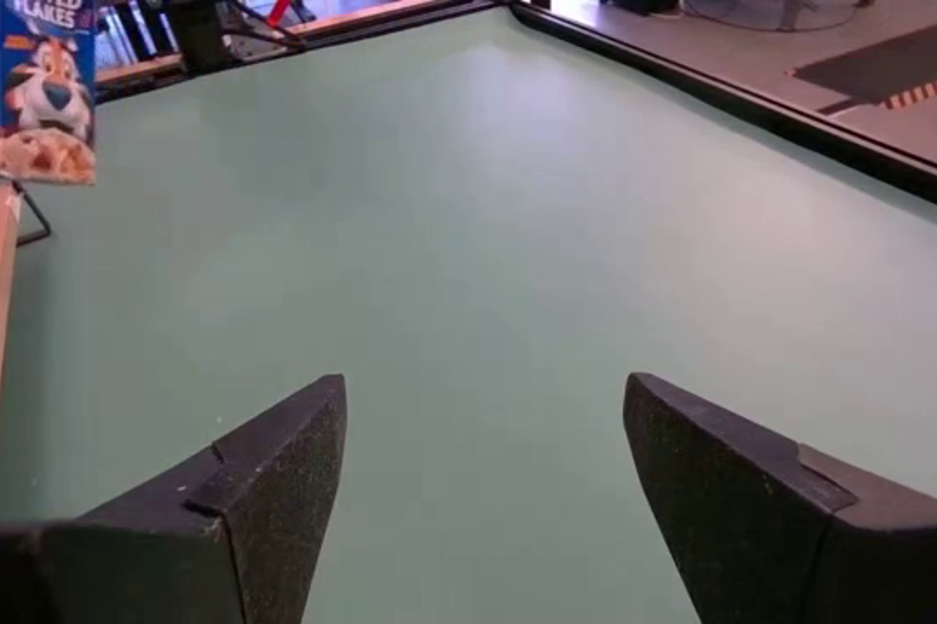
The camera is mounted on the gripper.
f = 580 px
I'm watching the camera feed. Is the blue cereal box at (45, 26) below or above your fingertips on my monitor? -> Above
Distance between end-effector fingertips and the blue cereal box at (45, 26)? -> Approximately 32.4 cm
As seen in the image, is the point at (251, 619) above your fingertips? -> No
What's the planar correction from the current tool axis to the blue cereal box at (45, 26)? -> Left: 21.5 cm; up: 8.9 cm
